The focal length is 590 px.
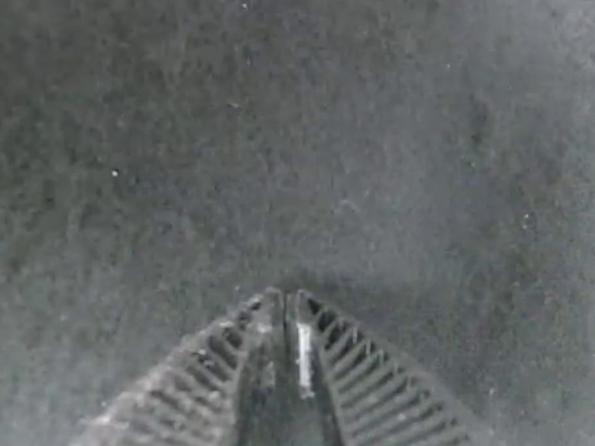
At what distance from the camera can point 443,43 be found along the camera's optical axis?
142 mm

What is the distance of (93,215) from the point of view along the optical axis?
12.6cm

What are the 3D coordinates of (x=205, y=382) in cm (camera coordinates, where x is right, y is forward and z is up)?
(-1.6, 10.5, -2.8)

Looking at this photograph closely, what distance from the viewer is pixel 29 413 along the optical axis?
0.122 meters

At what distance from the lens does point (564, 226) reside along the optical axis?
0.471 ft

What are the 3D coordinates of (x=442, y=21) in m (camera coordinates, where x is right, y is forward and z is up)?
(0.035, 0.142, 0.049)

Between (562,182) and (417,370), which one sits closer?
(417,370)

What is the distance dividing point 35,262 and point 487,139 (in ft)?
0.340

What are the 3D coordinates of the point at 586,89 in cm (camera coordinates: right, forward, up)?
(7.5, 14.7, 3.5)

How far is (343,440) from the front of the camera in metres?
0.095

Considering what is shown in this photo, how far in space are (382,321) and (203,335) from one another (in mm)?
42

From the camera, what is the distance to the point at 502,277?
14.0 cm

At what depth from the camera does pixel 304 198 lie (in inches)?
5.25

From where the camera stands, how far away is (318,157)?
13.5 centimetres

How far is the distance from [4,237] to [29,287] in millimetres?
11

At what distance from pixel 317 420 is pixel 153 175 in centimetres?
6.4

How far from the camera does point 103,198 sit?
127 mm

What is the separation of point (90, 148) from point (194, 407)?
5.9 centimetres

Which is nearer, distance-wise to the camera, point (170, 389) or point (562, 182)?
point (170, 389)

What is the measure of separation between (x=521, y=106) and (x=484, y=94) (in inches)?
0.40
